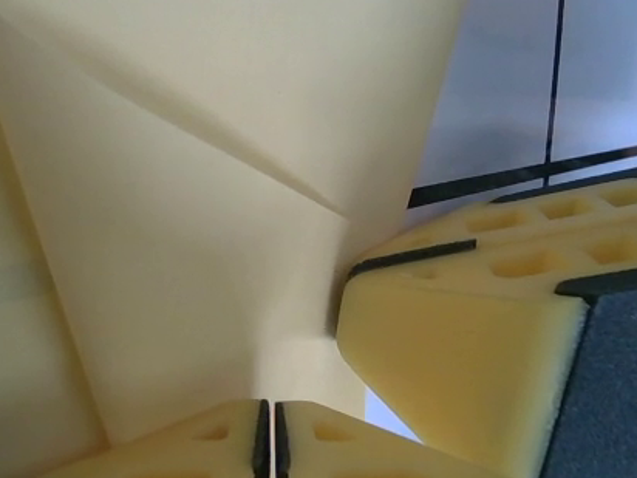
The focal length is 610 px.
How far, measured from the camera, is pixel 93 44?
6.7 centimetres

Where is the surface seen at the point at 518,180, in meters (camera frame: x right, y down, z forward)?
(0.052, -0.015, 0.163)

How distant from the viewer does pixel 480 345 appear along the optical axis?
8.9 cm

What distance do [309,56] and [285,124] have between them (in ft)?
0.039

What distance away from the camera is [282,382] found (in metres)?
0.103

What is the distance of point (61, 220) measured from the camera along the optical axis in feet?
0.222

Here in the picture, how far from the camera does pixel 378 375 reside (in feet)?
0.344

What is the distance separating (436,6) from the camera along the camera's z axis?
12.0cm

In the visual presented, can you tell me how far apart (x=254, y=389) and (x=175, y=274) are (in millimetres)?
26

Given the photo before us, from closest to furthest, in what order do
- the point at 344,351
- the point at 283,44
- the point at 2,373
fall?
the point at 2,373, the point at 283,44, the point at 344,351

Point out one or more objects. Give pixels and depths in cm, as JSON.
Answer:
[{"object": "sheet", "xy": [221, 62], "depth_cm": 8.2}]

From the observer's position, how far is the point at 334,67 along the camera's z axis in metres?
0.100

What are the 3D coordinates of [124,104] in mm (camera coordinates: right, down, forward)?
(-23, -16, 71)

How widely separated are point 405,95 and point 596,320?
2.18 inches

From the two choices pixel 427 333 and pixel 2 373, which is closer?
pixel 2 373

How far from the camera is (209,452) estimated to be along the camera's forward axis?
7.4cm

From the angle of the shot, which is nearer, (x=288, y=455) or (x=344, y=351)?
(x=288, y=455)

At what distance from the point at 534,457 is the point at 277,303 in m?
0.042
